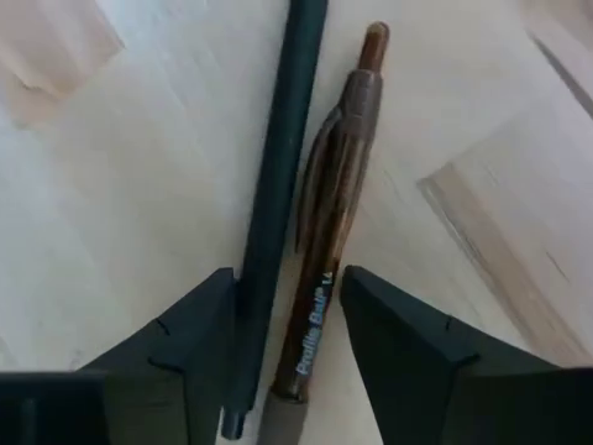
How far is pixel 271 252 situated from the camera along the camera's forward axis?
9.9 cm

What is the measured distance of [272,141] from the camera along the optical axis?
0.317ft

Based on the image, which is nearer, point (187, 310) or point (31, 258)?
point (187, 310)

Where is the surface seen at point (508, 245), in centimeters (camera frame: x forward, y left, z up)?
(9.8, -4.9, -0.5)

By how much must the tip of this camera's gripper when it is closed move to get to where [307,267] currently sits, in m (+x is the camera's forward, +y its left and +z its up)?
(-0.011, -0.001, 0.008)

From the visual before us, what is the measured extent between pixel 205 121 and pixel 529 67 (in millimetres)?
76

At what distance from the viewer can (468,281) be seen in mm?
99

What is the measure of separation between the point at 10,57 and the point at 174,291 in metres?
0.08

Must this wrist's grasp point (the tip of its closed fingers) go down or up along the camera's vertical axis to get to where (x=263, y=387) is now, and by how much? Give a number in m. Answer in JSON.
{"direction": "down", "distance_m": 0.025}

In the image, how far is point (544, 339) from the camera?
0.326ft

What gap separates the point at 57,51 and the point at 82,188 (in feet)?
0.12

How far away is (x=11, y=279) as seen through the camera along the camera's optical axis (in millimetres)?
106

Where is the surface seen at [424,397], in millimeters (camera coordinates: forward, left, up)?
(68, -21, -29)

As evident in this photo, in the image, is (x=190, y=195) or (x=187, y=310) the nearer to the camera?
(x=187, y=310)

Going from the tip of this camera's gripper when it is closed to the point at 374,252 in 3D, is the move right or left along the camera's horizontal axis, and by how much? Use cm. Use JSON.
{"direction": "right", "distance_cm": 1.8}

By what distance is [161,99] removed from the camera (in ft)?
0.33

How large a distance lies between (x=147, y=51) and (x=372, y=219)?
0.07 m

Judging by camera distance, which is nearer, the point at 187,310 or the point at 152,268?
the point at 187,310

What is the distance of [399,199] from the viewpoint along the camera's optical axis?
99mm

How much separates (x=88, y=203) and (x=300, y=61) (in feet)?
0.22

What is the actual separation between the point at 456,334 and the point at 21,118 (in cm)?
11.6

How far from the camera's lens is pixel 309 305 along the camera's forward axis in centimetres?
9.8

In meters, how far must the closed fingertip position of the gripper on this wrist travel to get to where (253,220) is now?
0.03

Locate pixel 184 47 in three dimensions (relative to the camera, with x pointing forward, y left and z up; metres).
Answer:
(0.099, 0.028, 0.044)

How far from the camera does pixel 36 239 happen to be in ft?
0.34
